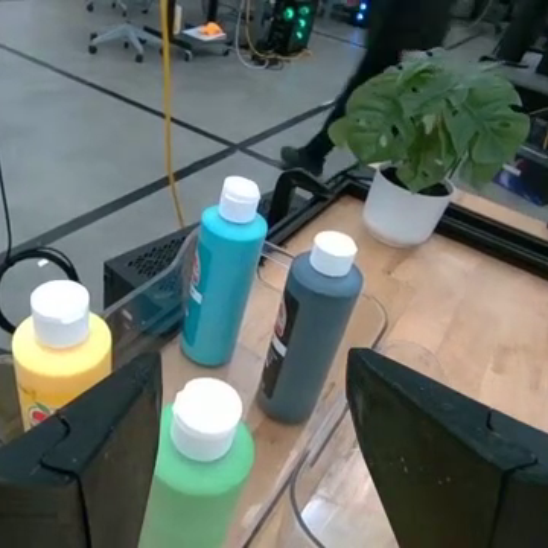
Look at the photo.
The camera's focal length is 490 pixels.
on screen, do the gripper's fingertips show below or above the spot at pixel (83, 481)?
Above.
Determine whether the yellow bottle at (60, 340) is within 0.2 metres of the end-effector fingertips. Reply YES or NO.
YES.
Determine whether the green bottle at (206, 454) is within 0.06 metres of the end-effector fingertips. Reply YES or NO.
NO.
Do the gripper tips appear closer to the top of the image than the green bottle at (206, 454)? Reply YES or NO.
YES.
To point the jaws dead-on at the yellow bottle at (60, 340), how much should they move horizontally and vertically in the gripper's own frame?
0.080 metres left, then 0.053 metres down.
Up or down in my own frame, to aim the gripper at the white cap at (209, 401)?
Down.
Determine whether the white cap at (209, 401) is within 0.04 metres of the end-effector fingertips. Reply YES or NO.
NO.
